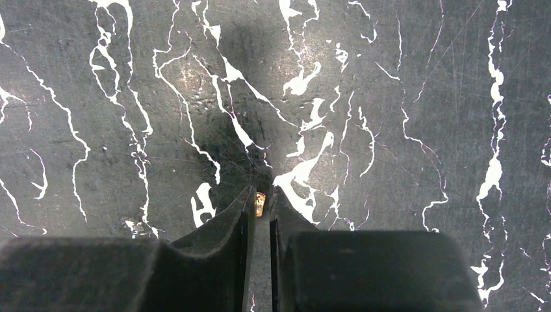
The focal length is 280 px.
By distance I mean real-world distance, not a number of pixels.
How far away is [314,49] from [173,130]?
3.30 inches

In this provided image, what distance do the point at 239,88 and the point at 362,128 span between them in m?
0.07

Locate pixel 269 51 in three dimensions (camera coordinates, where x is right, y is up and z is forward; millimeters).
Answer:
(-3, 54, 140)

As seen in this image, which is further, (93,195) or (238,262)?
(93,195)

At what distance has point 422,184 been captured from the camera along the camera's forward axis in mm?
173

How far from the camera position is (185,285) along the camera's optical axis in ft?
0.16

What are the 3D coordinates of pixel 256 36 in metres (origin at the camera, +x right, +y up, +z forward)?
(-0.010, 0.060, 0.138)

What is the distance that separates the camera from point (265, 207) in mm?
165

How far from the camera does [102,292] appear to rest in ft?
0.10

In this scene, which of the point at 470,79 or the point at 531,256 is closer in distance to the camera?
the point at 470,79

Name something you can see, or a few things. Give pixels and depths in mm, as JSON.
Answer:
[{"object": "tiny gold stud", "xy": [260, 205], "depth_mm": 161}]

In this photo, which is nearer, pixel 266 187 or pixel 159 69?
pixel 159 69

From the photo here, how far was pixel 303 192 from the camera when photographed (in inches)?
6.49

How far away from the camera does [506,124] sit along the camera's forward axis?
168 millimetres

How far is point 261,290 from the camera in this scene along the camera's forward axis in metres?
0.18

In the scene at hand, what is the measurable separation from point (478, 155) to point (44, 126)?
242mm

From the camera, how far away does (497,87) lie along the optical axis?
160 millimetres
